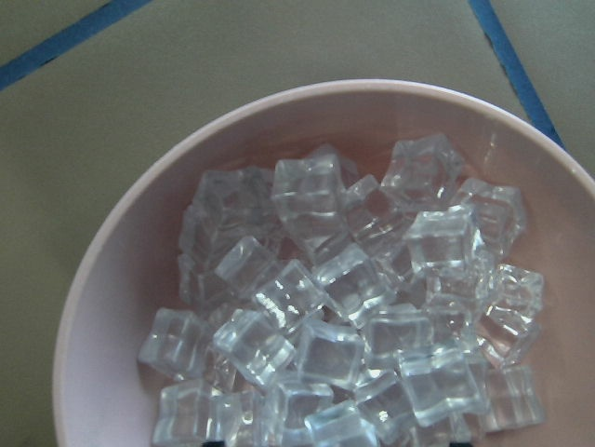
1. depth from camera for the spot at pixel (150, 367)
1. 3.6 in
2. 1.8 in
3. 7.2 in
3
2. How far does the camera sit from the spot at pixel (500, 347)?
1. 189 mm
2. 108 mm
1
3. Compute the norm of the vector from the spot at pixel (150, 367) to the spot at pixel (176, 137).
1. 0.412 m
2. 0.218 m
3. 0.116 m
3
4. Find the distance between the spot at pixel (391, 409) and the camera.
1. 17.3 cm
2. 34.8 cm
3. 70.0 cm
1
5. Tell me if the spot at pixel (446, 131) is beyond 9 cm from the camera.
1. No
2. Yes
2
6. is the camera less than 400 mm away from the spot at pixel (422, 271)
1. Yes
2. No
1
